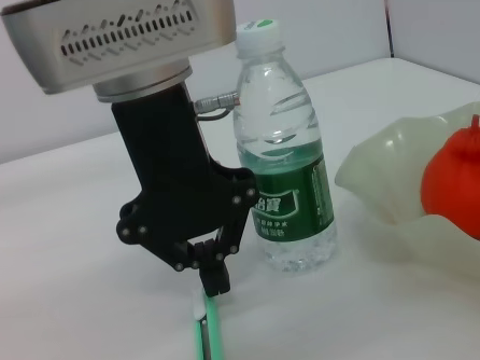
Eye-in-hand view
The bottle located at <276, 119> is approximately 0.057 meters in width.
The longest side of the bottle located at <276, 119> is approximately 0.180 meters.
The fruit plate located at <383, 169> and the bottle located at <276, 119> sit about 0.133 meters from each other.
